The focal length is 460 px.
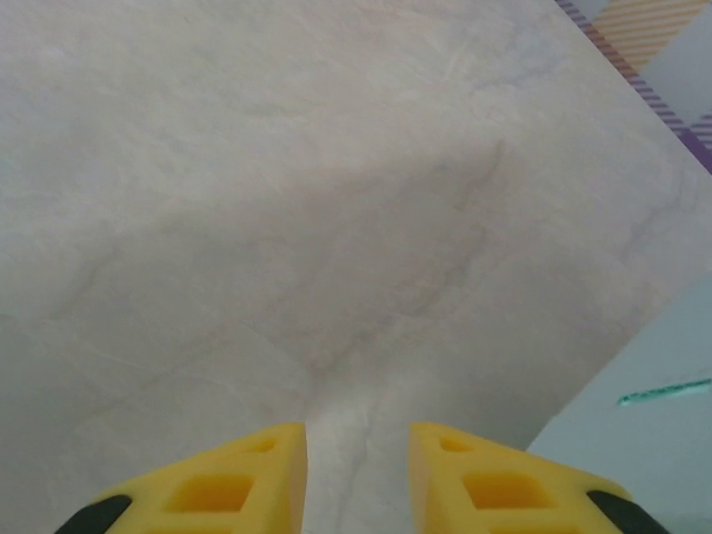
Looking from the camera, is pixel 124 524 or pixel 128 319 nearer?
pixel 124 524

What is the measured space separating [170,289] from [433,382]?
5.34 inches

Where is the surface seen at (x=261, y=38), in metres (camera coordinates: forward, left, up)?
(0.319, 0.065, 0.158)

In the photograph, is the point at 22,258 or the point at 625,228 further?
the point at 625,228

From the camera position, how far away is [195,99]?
27.1 centimetres

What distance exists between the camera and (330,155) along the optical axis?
28.6cm

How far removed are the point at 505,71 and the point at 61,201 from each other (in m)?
0.365

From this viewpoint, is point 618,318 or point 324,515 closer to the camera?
point 324,515

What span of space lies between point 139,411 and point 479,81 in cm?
35.2

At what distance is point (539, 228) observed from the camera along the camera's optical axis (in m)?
0.322

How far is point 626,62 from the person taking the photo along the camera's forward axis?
55.4 cm

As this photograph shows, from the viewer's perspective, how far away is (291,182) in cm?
26.6

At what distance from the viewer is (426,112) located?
0.342 metres

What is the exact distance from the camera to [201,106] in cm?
27.0

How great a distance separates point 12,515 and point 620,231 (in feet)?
1.294

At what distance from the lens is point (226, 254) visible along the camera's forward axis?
22.9 centimetres

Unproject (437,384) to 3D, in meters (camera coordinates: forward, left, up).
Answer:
(0.235, -0.041, -0.060)

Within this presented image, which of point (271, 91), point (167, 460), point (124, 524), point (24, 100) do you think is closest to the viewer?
point (124, 524)

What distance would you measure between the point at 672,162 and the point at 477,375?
13.53 inches

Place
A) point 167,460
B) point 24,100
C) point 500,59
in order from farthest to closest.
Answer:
point 500,59 > point 24,100 > point 167,460

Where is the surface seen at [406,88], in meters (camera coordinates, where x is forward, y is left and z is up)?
(0.347, -0.038, 0.134)

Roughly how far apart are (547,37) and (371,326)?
40.5cm

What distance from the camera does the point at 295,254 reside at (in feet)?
0.798
